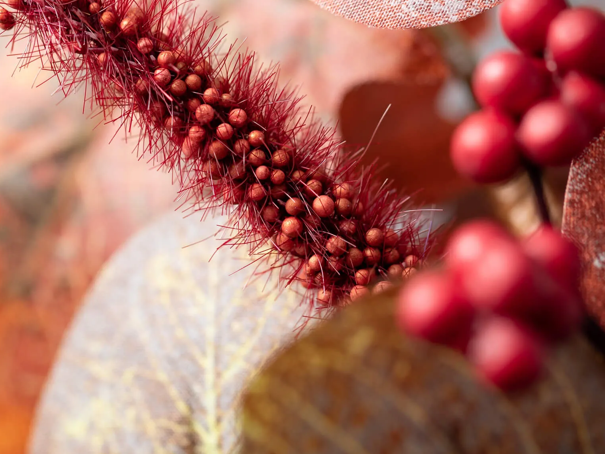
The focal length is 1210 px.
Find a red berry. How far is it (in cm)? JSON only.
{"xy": [502, 280], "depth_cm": 15.9}
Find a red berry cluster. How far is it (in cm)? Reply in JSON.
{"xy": [498, 299], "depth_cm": 15.9}
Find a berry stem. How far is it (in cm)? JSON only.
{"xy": [538, 191], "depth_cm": 19.4}
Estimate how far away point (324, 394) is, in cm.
17.8
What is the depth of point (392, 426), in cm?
17.8
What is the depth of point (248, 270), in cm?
28.3
